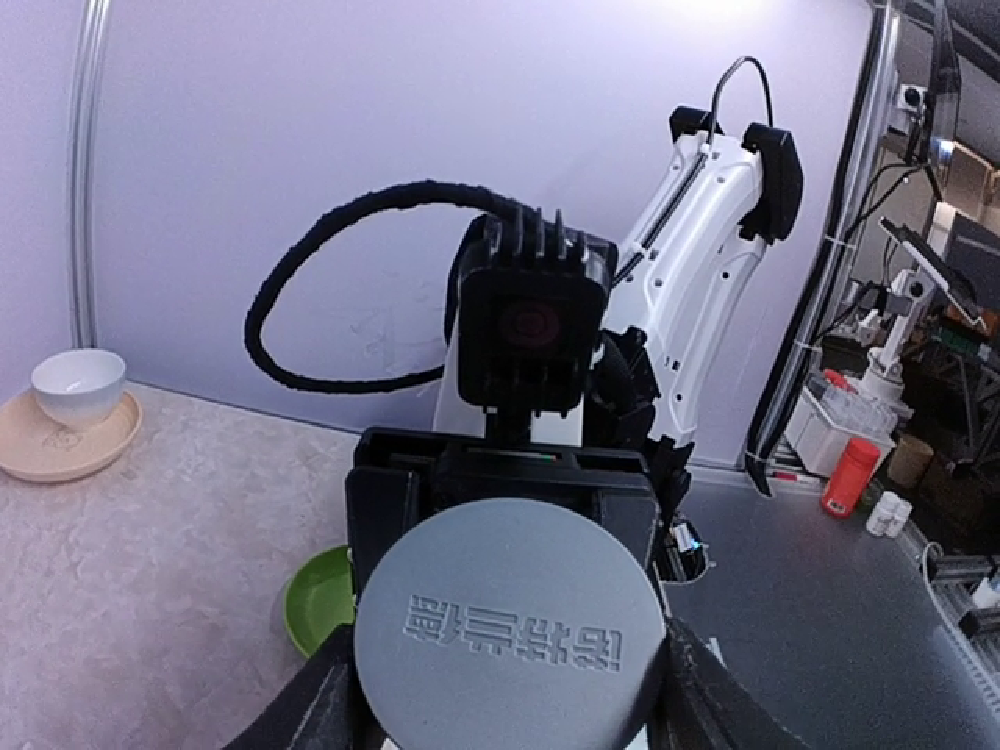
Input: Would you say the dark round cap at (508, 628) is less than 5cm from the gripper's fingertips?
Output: yep
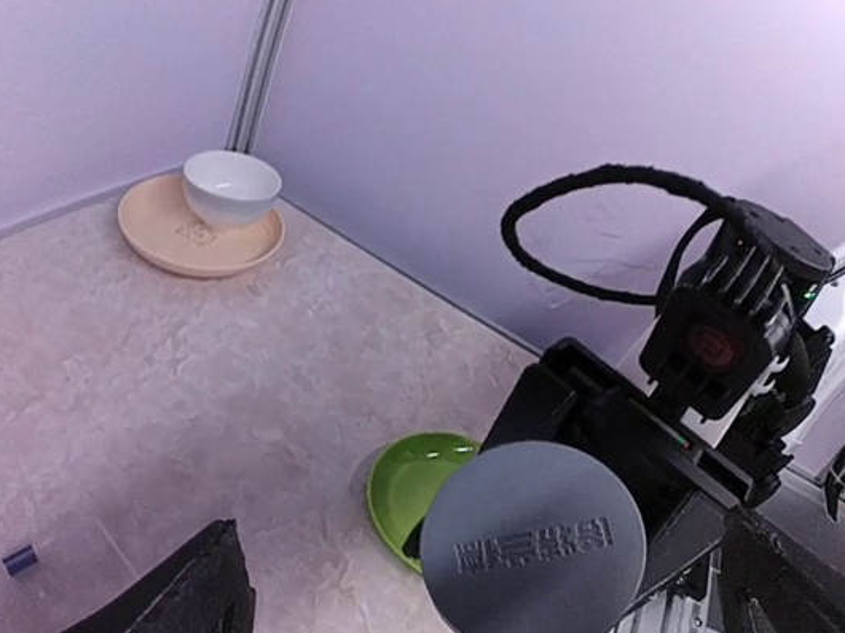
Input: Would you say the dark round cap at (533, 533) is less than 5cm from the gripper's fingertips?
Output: yep
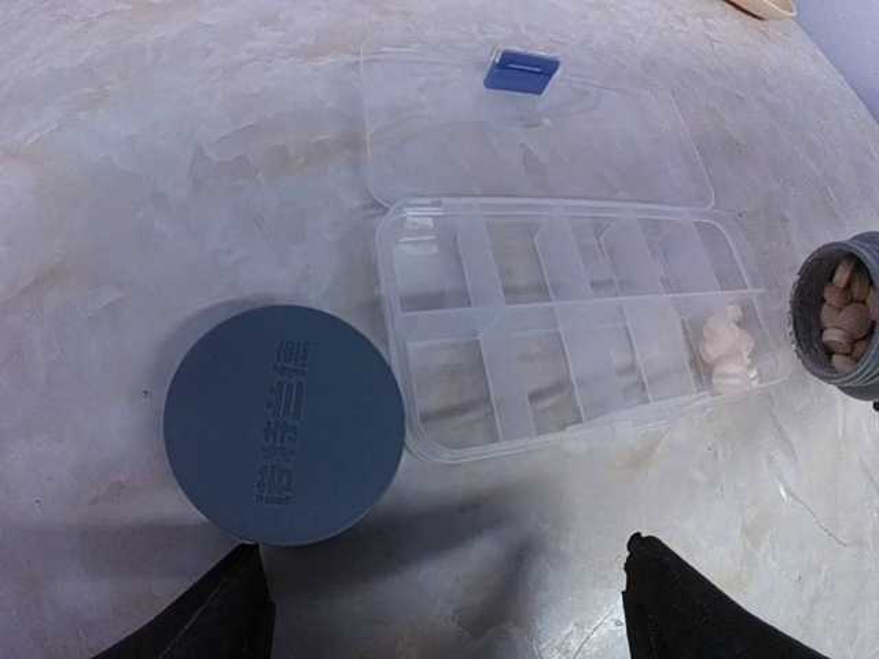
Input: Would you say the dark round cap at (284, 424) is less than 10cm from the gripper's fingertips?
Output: yep
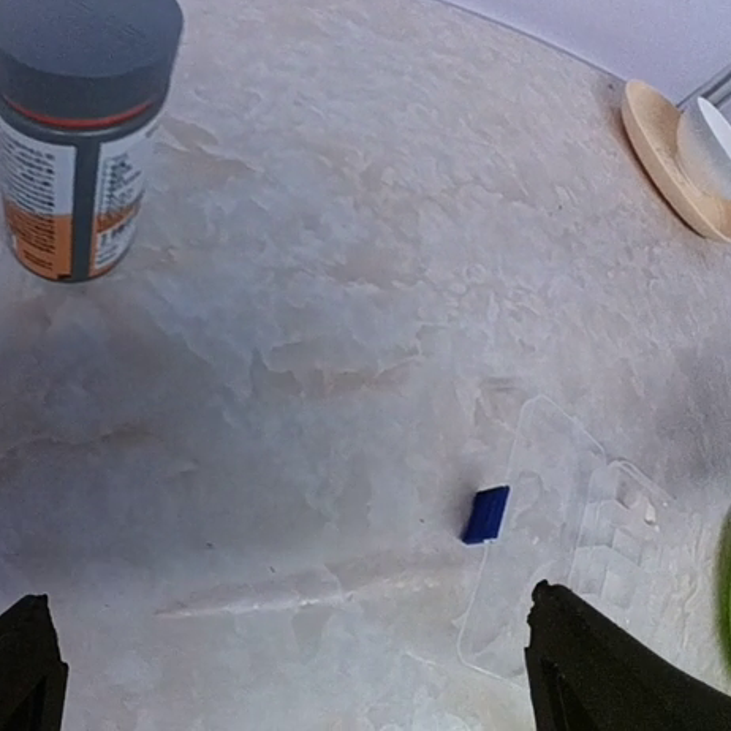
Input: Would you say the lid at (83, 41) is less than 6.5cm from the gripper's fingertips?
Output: nope
